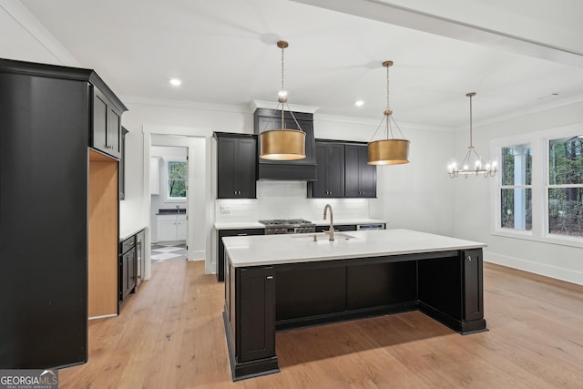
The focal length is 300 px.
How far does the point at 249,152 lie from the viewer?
4836 millimetres

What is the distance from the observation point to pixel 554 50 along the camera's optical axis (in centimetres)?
217

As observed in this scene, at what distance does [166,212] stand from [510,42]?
773 cm

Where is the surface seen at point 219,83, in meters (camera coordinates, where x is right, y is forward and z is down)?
(-0.97, 4.02, -1.51)

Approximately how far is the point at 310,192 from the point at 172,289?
2704 millimetres

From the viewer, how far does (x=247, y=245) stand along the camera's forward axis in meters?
2.77

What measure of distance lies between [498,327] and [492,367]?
2.80 ft

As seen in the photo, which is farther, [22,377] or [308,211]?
[308,211]

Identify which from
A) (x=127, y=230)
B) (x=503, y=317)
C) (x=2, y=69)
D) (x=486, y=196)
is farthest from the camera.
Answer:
(x=486, y=196)

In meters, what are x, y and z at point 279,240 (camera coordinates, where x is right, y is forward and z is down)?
(-0.13, 3.06, 0.47)

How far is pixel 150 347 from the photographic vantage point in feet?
8.61

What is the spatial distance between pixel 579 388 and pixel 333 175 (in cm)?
394

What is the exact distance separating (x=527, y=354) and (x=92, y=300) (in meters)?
4.22

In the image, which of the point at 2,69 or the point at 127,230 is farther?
the point at 127,230

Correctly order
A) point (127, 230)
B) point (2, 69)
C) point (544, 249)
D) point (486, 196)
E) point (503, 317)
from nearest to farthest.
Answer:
point (2, 69) < point (503, 317) < point (127, 230) < point (544, 249) < point (486, 196)

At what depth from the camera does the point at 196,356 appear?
2479 millimetres

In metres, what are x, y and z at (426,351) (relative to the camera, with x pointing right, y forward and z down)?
(1.16, 2.55, 1.35)

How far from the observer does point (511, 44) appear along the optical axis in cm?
209

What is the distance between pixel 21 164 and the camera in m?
2.14

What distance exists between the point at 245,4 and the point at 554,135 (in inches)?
207

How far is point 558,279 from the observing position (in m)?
4.68

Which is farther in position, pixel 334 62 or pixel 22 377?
pixel 334 62

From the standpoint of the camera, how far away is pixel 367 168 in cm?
560
